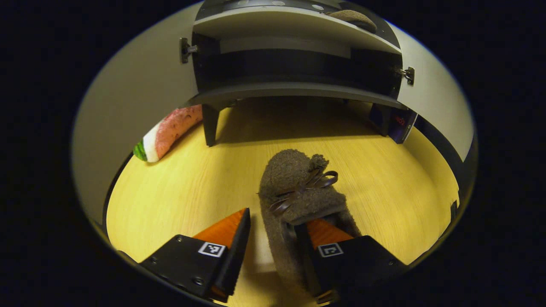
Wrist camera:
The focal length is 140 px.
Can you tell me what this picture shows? A gripper with orange-lined fingers is at a fuzzy brown slipper on a light wooden surface, in front of a dark and pale cabinet-like unit, with a red, white and green item off to the left.
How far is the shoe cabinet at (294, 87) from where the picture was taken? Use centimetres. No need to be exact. Somewhere near 20 centimetres.
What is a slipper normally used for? It is worn on the foot to keep it warm and comfortable indoors.
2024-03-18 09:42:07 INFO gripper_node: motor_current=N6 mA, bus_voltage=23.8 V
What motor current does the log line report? The log line reports a motor current of N6 mA.
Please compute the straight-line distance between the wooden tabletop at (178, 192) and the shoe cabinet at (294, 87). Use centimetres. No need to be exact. My estimate is 29 centimetres.
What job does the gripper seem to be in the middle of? Picking up or placing a shoe
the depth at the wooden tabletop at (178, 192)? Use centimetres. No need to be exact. Roughly 19 centimetres from the viewpoint.
